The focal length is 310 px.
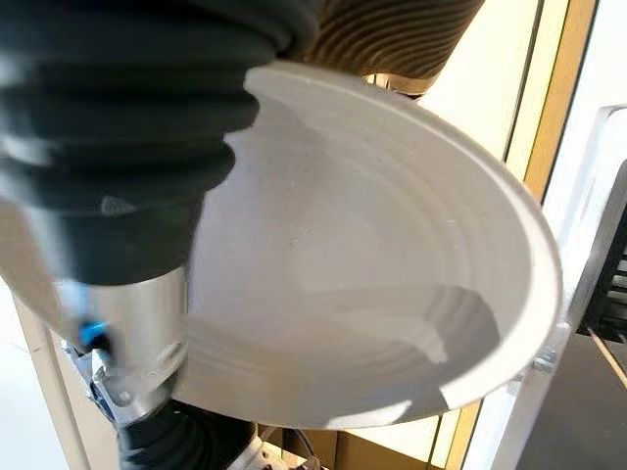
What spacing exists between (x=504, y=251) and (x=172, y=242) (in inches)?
3.84

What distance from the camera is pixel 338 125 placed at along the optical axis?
0.08 m

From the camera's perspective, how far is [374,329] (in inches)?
6.48

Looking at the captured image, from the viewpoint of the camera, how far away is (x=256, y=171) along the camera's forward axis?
139mm

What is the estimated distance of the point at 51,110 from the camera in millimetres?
51

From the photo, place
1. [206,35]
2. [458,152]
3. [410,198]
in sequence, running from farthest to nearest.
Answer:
[410,198] > [458,152] > [206,35]

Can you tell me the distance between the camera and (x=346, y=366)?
17.6cm

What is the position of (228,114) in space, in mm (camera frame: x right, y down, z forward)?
(-15, -29, 65)

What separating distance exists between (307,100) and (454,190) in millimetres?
49

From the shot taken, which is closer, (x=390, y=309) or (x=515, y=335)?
(x=515, y=335)

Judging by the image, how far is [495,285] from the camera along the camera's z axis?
107mm

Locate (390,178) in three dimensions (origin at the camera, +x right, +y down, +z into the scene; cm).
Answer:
(3.0, -2.3, 10.1)

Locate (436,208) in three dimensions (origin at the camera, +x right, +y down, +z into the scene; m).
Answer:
(0.045, -0.014, 0.101)

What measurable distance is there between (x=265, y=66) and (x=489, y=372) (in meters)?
0.13

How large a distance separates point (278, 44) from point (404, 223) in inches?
3.48

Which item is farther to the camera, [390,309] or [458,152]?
[390,309]

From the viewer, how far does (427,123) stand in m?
0.07

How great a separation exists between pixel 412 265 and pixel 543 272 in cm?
6.1

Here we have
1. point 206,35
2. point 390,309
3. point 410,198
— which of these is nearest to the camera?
point 206,35

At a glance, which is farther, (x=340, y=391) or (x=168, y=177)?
(x=340, y=391)

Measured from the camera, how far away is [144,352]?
0.398ft

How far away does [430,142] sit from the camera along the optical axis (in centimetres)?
7.2
